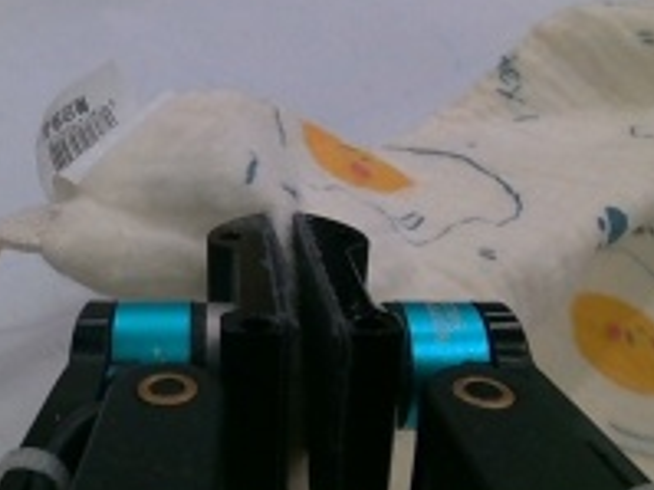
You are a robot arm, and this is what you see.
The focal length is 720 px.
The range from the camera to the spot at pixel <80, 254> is 4 in.
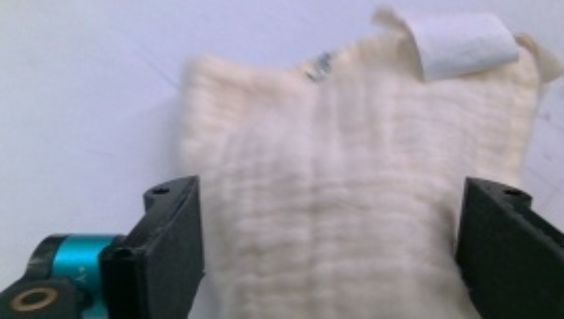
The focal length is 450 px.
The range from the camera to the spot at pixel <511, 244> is 3 in.
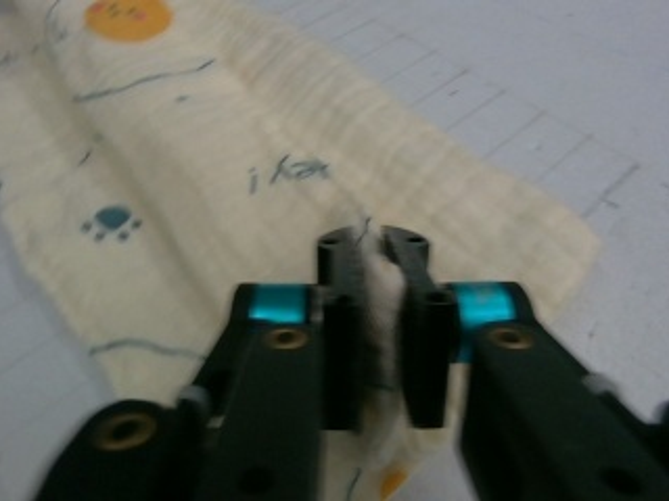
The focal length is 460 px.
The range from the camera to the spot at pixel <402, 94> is 8 in.
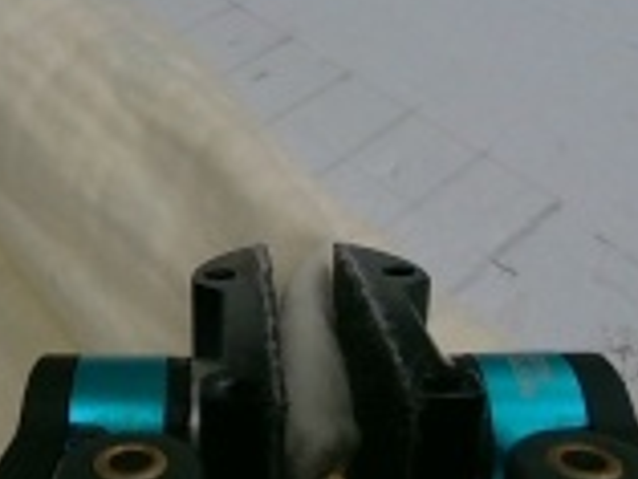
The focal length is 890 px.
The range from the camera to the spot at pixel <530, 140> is 8 in.
